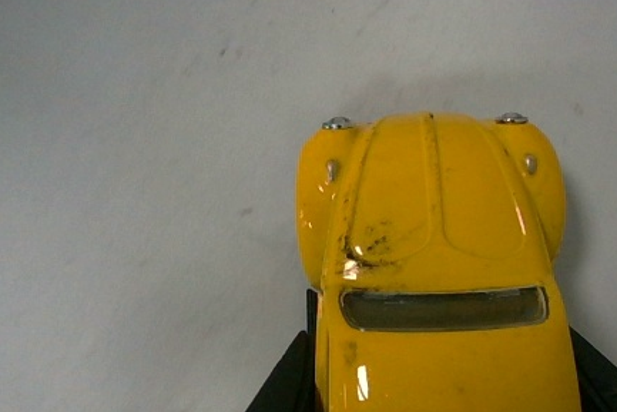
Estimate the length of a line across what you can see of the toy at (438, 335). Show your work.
Physical size ≈ 3.7 cm
Opposite edges: (314, 339), (568, 332)
Size in pixels = √((568 - 314)² + (339 - 332)²) = 254 px
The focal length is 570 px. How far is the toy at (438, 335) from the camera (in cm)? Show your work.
Depth = focal length × physical size / size in pixels = 570 × 3.7 / 254 = 8.3 cm
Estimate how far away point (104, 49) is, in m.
0.127
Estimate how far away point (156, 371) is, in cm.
11.3
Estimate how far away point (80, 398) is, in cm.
11.2
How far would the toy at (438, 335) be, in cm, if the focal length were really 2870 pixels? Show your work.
Depth = focal length × physical size / size in pixels = 2870 × 3.7 / 254 = 41.8 cm
